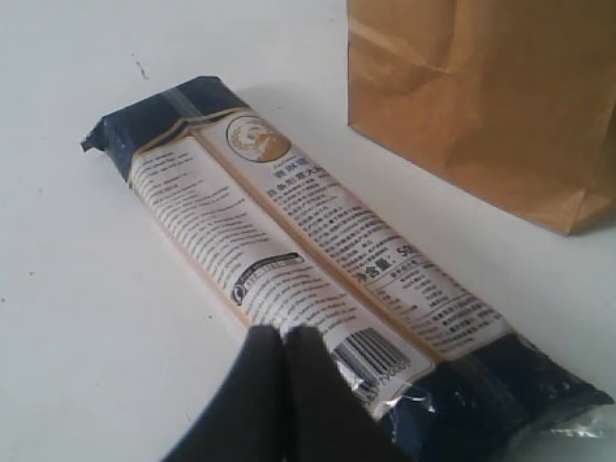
Depth-wise, the point at (350,417) or the noodle packet at (317,245): which comes first? Return JSON.
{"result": "point at (350,417)"}
depth from camera for the point at (365,237)
(in cm) No need to be exact. Return JSON.
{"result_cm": 28}
What's the depth of the point at (271,394) in this frame? (in cm) No need to be exact. Return JSON.
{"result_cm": 9}
Range to the point at (146,102)? (in cm) No need to be exact. Return JSON.
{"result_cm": 36}
how far away is the noodle packet at (317,245) from the point at (569,381)
(in cm) No need to be exact. Return JSON.
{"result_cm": 11}
What's the z-distance of the point at (216,119) from the camera? (in cm) No need to be exact. Return JSON.
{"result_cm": 35}
